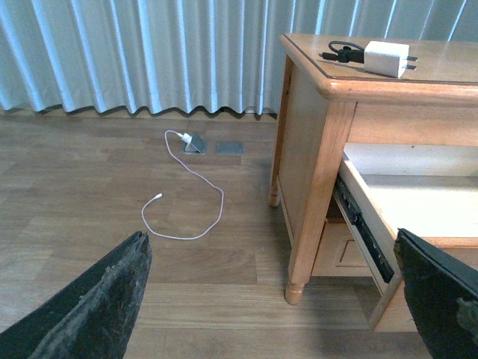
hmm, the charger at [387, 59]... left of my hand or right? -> right
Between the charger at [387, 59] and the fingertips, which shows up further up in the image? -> The charger at [387, 59].
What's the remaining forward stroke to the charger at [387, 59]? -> 31.8 centimeters.
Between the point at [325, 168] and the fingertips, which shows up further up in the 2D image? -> The point at [325, 168].
